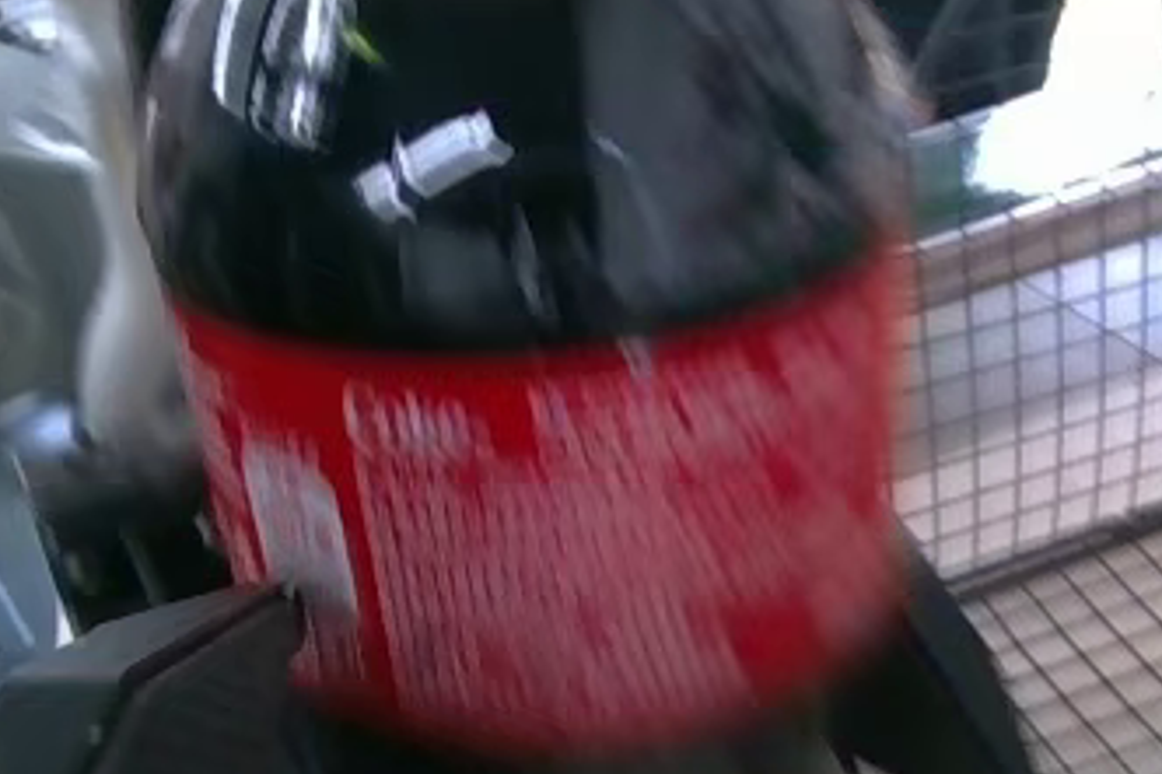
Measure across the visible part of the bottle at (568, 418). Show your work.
Actual size ≈ 5.3 cm
Edges: (201, 418), (890, 418)
Size in the image = 890 - 201 = 689 px
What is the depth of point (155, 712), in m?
0.07
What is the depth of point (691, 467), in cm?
9.8
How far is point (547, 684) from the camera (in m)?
0.10
